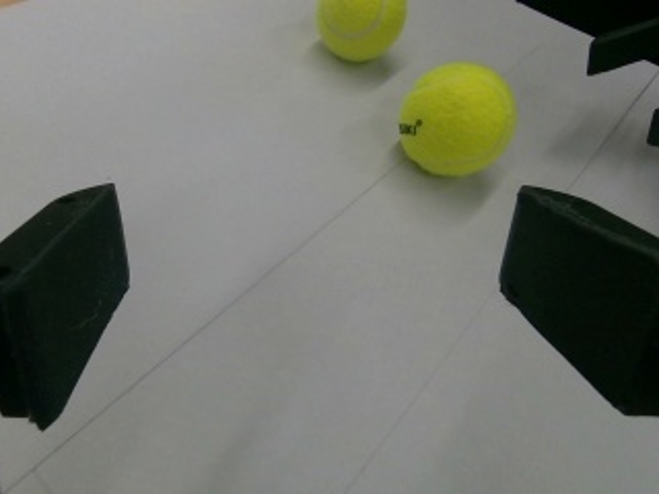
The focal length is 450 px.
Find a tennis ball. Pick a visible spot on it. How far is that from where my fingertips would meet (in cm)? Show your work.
Where the fingertips would meet: pixel (305, 227), depth ≈ 10.8 cm
Tennis ball: pixel (458, 122), depth ≈ 24.3 cm
Ahead = object depth − fingertip depth = 24.3 − 10.8 = 13.5 cm
Right of the fingertips ≈ 8.9 cm
Down from the fingertips ≈ -6.3 cm
Distance = √(ahead² + right² + down²) = √(13.5² + 8.9² + (-6.3)²) = 17.4 cm
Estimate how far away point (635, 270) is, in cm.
6.7
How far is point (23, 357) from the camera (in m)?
0.067
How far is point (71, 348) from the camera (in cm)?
7.8
